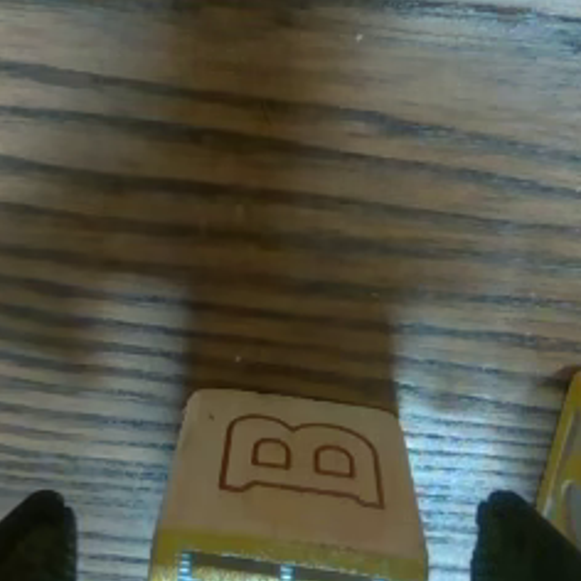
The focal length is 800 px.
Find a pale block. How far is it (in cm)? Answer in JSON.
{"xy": [291, 564], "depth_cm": 8.5}
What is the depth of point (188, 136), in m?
0.101
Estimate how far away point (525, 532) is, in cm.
8.1
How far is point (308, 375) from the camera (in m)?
0.111
